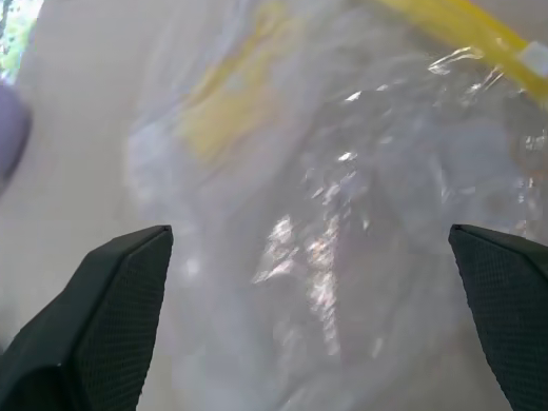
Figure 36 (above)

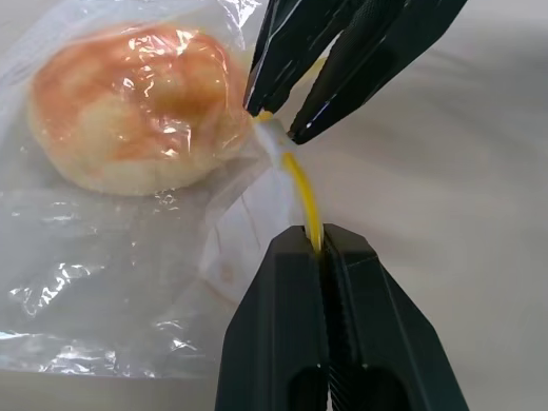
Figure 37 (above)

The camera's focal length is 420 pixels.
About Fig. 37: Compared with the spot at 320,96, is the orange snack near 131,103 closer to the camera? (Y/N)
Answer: N
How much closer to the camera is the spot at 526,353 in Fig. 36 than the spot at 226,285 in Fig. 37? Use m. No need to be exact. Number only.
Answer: 0.05
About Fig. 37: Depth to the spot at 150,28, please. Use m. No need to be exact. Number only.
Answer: 0.15
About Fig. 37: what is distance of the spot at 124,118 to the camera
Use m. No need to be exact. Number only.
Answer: 0.14
